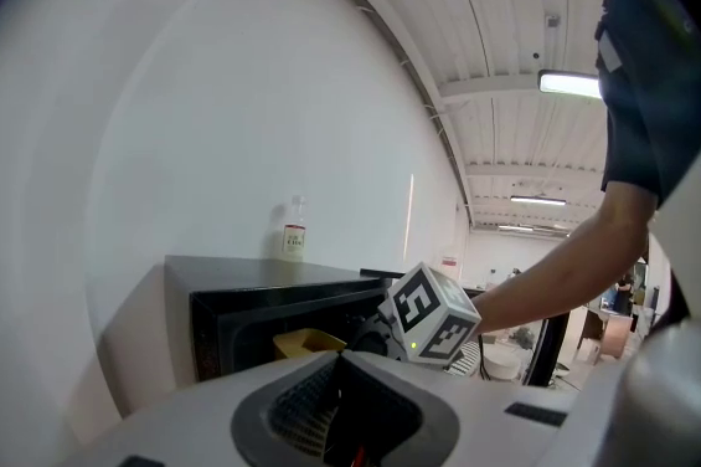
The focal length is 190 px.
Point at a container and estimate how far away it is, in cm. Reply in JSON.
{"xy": [303, 344], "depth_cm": 37.6}
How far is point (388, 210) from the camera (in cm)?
108.6
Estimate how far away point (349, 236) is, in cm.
82.8
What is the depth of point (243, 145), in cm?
43.6
